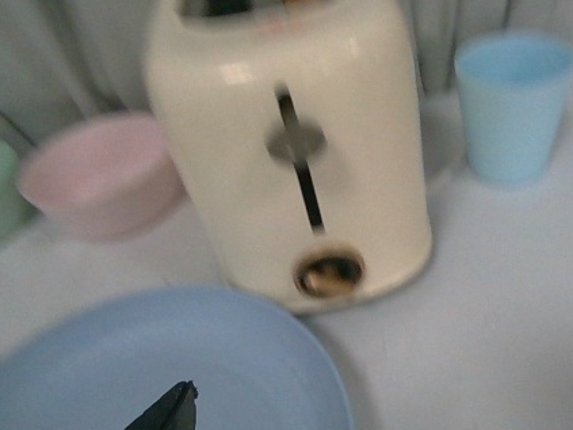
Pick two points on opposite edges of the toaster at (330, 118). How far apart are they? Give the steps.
Real size ≈ 12.3 cm
Opposite edges: (170, 135), (418, 109)
Apparent size = sqrt((418 - 170)^2 + (135 - 109)^2) = 249 px
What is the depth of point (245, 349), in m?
0.345
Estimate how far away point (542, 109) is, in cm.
37.9
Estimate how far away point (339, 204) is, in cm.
27.0
